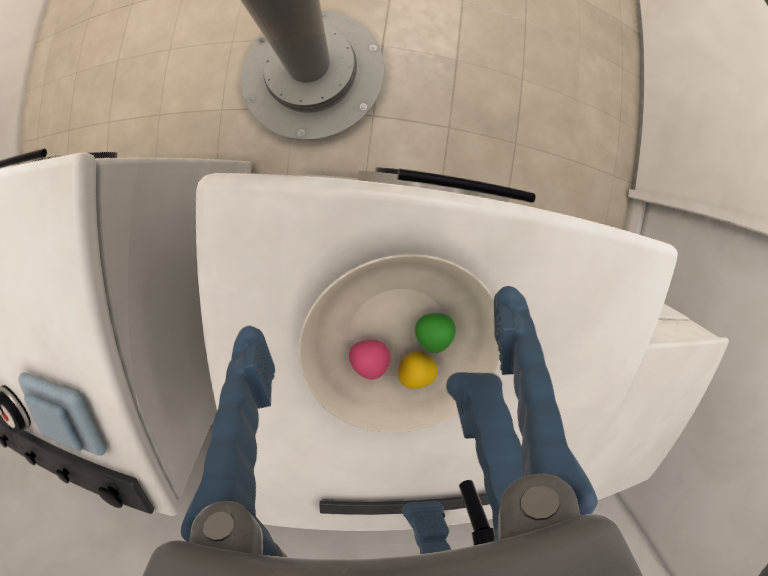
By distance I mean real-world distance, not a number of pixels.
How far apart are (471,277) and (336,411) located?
0.754ft

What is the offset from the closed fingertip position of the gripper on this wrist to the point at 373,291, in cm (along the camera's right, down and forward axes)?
(-1.0, -2.0, 21.0)

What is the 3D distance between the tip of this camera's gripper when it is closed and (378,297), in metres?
0.217

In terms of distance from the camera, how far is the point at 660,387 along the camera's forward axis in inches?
22.67

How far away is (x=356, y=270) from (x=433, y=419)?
0.231 m

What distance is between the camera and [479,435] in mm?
147

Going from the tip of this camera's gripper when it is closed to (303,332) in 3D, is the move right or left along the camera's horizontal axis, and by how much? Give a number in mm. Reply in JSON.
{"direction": "left", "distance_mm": 83}

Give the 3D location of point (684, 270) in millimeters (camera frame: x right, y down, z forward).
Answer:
(1344, -78, 1020)

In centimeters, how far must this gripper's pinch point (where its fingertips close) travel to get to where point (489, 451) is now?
8.5

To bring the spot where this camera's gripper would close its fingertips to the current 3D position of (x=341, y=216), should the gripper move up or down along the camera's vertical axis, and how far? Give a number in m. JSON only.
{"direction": "up", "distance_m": 0.105}

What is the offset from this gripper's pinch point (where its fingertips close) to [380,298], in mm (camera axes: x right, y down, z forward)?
(-2, -12, 217)

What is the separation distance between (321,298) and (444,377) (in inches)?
8.29

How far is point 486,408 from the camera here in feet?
0.522

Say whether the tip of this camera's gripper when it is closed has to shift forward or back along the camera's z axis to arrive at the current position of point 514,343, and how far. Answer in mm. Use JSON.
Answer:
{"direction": "back", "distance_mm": 44}

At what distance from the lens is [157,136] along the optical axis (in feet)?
3.366

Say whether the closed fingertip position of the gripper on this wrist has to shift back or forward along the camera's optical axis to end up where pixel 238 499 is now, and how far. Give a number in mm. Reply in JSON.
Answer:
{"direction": "back", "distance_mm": 99}

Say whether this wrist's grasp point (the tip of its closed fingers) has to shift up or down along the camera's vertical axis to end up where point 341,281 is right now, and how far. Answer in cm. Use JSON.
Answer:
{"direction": "up", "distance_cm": 3.1}

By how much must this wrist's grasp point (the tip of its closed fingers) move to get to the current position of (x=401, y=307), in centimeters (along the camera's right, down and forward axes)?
(2.4, 0.0, 22.4)

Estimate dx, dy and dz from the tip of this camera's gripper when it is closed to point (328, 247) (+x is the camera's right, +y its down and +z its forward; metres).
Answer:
(-0.061, -0.071, 0.196)

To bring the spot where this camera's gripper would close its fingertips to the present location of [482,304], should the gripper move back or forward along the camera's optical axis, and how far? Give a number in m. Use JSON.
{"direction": "forward", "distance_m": 0.195}
